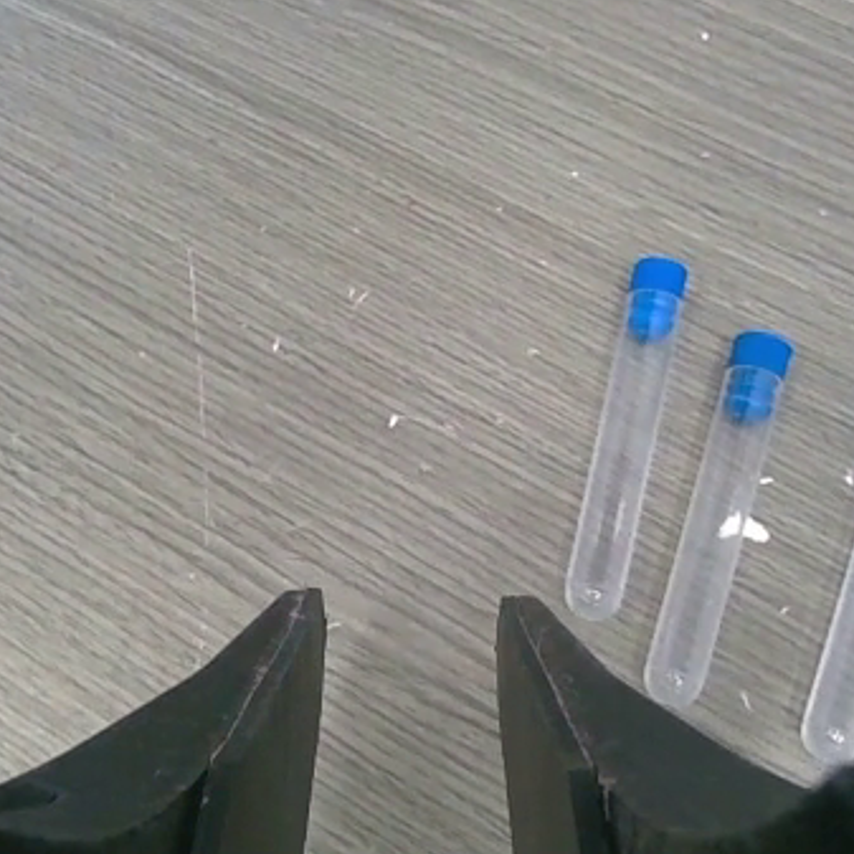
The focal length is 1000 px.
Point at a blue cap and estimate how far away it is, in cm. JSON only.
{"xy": [657, 285], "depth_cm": 22.6}
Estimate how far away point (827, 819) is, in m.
0.037
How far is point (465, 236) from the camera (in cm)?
24.4
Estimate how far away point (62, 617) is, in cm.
22.5
